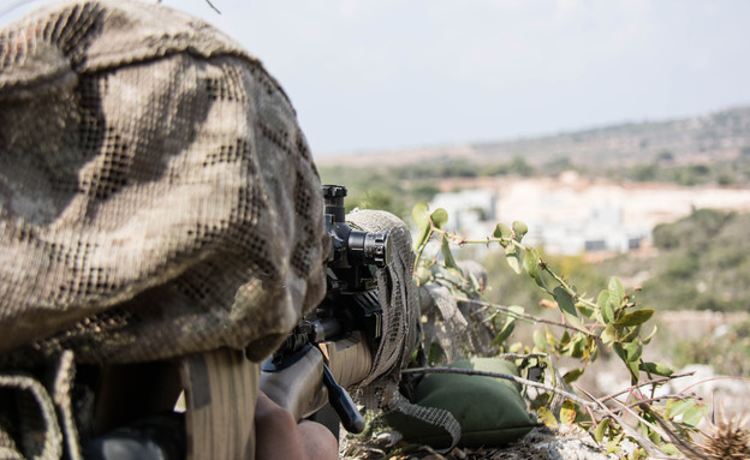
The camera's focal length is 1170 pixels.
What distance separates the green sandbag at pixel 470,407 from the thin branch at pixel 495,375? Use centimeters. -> 5.1 centimeters.
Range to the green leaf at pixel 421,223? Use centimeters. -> 155.6 centimeters.
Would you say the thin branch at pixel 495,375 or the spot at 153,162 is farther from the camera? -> The thin branch at pixel 495,375.
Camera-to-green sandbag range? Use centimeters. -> 139.1 centimeters.
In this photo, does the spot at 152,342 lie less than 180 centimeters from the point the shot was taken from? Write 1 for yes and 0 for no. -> 1
